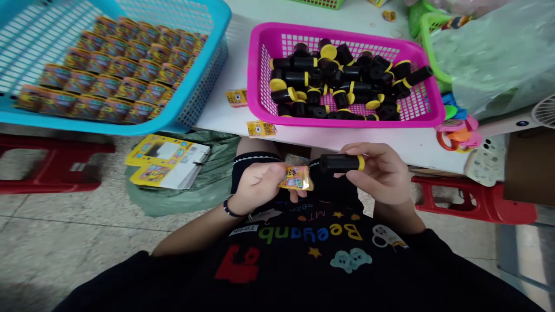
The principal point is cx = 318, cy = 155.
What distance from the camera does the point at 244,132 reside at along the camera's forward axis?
28.2cm

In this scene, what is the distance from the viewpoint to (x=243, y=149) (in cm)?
49.1

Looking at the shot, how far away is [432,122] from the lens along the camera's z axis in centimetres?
24.9

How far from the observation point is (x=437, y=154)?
1.141ft

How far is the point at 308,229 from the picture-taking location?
0.235 metres

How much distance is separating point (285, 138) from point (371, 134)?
0.200 meters

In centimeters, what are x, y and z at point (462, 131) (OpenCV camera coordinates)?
(36.3, -8.1, 34.6)

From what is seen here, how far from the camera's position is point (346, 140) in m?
0.322

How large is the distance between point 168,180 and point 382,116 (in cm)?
87.7

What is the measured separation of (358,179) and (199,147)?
815 mm

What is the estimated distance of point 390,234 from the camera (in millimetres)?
204

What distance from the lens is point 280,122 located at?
0.670 feet

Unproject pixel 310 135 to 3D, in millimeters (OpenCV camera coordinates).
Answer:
(-16, -62, 304)

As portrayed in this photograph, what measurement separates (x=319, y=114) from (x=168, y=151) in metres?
0.790

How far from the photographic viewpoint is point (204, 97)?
0.260 metres

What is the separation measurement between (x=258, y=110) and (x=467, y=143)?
481 mm

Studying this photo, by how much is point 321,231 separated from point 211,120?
1.118 ft

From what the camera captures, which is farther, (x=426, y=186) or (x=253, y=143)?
(x=426, y=186)

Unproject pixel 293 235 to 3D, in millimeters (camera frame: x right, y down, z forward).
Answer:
(-37, 159, 210)
